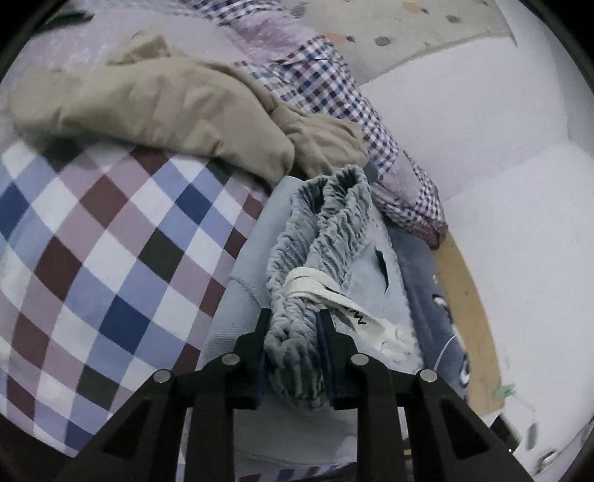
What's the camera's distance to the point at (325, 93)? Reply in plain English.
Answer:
The point at (325, 93) lies at roughly 67.8 centimetres from the camera.
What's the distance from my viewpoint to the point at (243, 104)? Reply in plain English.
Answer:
The distance from the camera to the point at (243, 104) is 16.6 centimetres.
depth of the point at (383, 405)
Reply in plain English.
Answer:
In this image, the depth of the point at (383, 405) is roughly 5.5 centimetres.
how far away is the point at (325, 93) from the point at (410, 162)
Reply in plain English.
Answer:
The segment joining the point at (410, 162) and the point at (325, 93) has a length of 66.3 centimetres.
